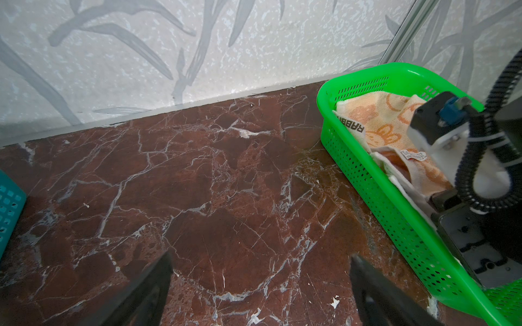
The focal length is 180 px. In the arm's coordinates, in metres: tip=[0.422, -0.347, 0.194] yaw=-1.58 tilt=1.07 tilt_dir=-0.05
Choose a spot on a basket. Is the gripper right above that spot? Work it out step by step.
Basket: at (367, 169)
Where the gripper would land: (250, 286)
Offset right in the image ≈ 0.147 m
Offset up in the image ≈ 0.114 m
Image right, in the arm's axes = (cos(yaw), sin(yaw)) = (cos(-1.58), sin(-1.58)) = (-0.009, -1.000)
Image up, in the arm's axes = (-sin(yaw), cos(yaw)) = (1.000, -0.009)
Move = offset right × image right + offset up × image up = 0.147 × (-0.009, -1.000) + 0.114 × (1.000, -0.009) = (0.113, -0.148) m
Target = tip + move = (0.422, -0.347) + (0.113, -0.148) = (0.535, -0.495) m
Length of the move = √(0.113² + (-0.148)²) = 0.186 m
Lined up (within 0.02 m)? 0.186 ≥ 0.02, so no
